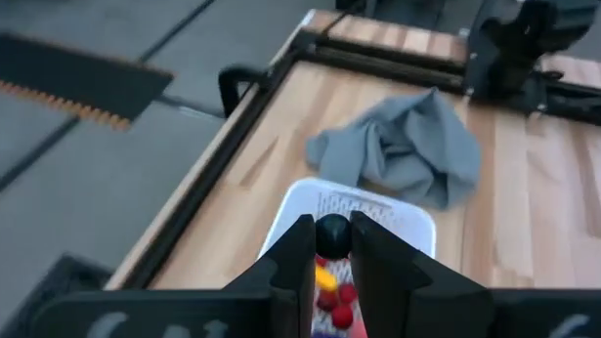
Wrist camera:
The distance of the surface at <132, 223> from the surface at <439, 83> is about 1.35 m.
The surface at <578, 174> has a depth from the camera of 0.44 m.
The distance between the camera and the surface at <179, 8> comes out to 2.58 m.
